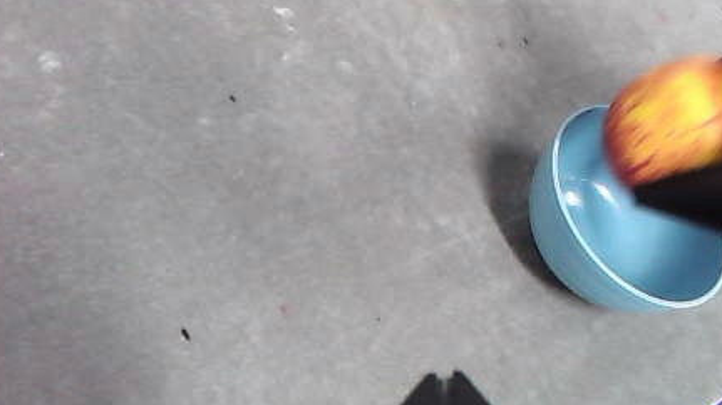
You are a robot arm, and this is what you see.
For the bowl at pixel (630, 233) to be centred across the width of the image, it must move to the left.
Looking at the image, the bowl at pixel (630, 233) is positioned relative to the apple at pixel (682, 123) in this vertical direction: down.
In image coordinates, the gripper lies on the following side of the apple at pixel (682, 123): left.
